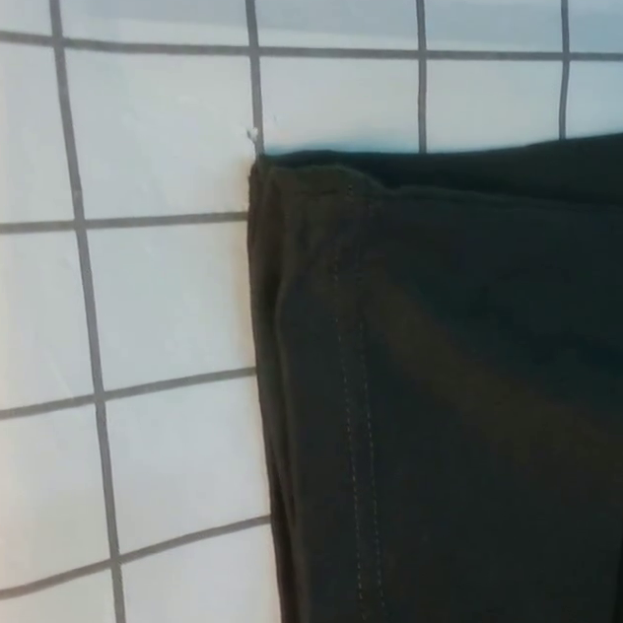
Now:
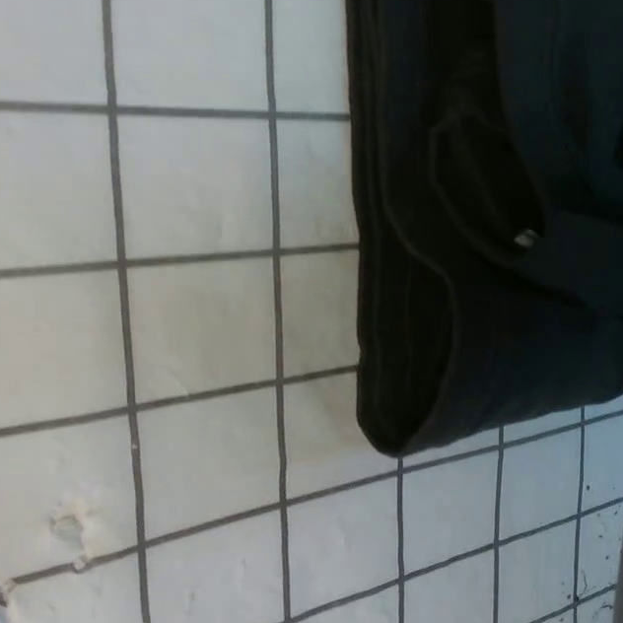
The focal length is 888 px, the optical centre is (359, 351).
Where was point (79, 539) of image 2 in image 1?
out of view
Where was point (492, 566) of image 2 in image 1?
out of view
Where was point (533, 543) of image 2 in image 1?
out of view
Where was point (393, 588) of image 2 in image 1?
out of view
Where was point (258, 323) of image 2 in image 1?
out of view
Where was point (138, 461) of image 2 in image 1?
out of view
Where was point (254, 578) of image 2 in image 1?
out of view
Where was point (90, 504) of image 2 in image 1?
out of view
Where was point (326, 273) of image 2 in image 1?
out of view
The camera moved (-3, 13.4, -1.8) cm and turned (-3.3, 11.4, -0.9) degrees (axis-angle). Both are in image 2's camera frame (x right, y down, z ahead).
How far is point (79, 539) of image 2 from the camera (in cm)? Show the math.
In image 1: out of view, so can't triangulate
Estimated depth ~ 23.4 cm
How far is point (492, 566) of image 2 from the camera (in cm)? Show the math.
In image 1: out of view, so can't triangulate
Estimated depth ~ 33.7 cm
